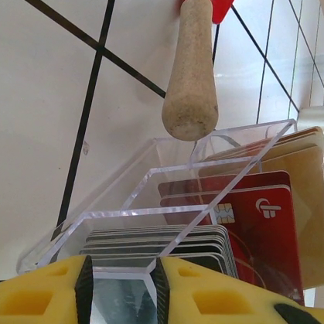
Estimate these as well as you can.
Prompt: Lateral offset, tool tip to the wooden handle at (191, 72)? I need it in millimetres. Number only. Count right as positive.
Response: 29

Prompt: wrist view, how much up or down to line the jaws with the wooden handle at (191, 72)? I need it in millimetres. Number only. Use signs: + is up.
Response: 48

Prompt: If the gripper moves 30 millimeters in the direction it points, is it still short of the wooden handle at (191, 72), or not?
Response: Yes

